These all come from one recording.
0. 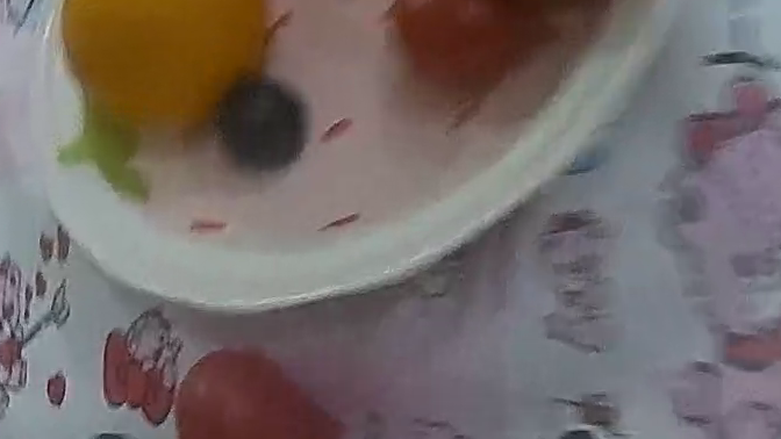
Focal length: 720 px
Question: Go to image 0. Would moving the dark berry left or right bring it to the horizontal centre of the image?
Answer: Right.

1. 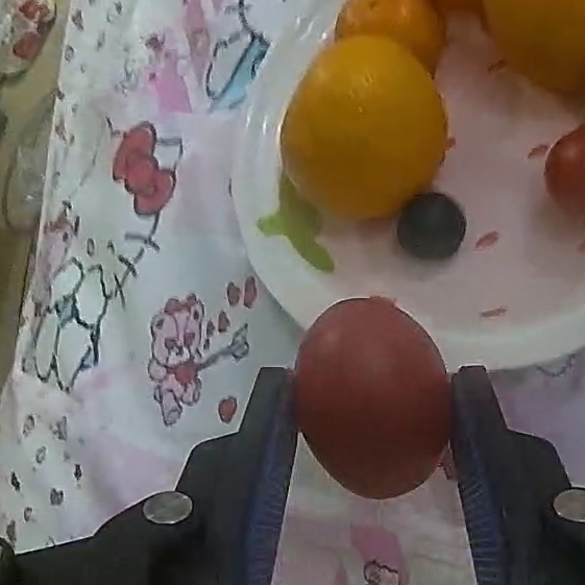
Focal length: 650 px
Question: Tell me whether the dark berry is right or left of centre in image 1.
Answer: Right.

